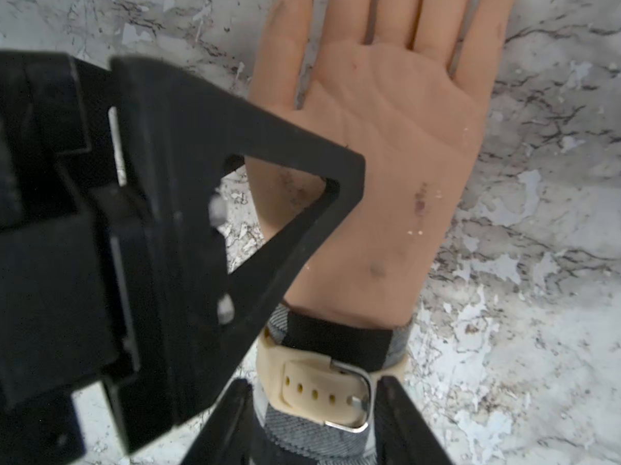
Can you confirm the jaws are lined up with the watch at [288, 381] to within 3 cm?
yep

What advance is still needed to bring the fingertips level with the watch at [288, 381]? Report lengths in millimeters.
Approx. 17 mm.

